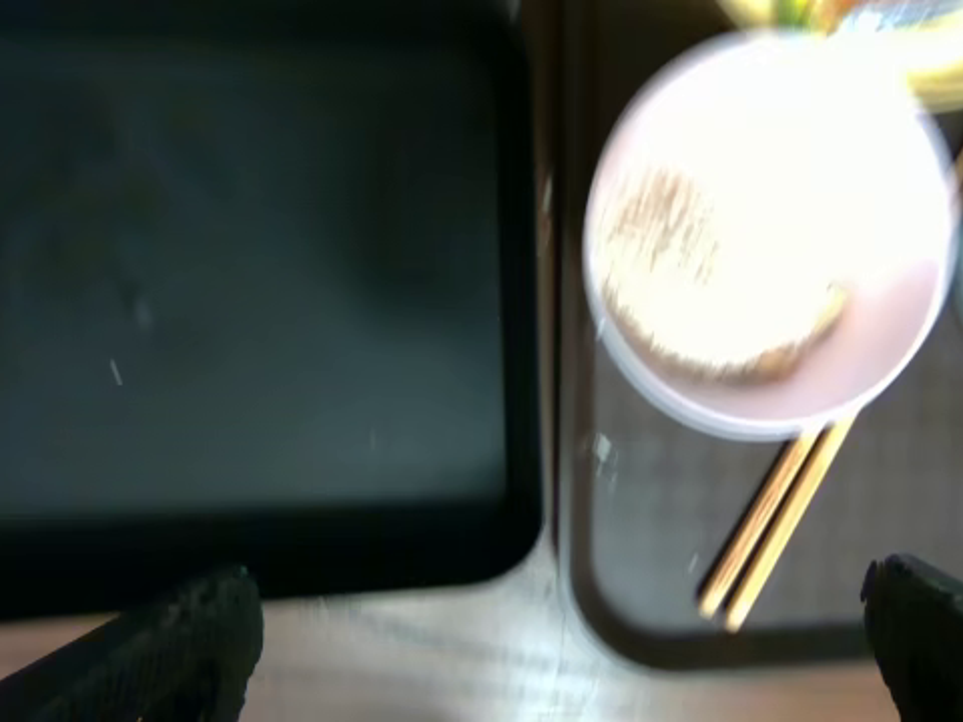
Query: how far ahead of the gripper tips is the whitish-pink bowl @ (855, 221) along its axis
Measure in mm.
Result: About 159mm, forward only.
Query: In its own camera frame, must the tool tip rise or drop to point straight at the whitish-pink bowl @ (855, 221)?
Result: The answer is up.
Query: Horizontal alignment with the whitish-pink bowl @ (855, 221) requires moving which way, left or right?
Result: Pretty sure it's right.
